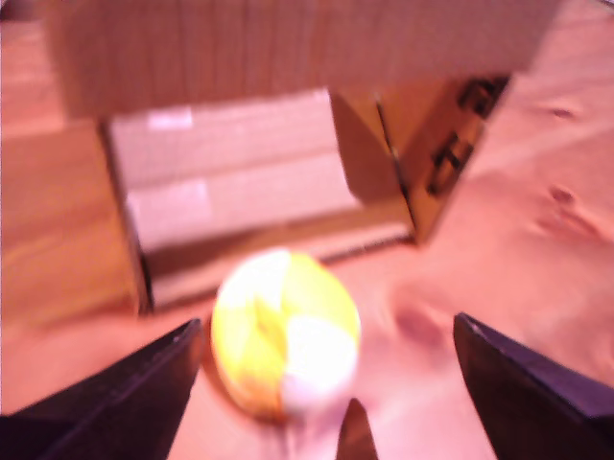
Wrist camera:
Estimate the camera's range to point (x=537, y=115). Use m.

0.345 metres.

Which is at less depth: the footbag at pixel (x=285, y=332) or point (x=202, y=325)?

The footbag at pixel (x=285, y=332).

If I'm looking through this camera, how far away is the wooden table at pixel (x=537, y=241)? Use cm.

25.5 centimetres.

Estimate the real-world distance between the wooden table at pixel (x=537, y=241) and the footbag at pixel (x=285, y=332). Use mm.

176 millimetres.

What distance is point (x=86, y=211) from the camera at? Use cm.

22.7 centimetres.

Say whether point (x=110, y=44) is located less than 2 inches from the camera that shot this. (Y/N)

N.

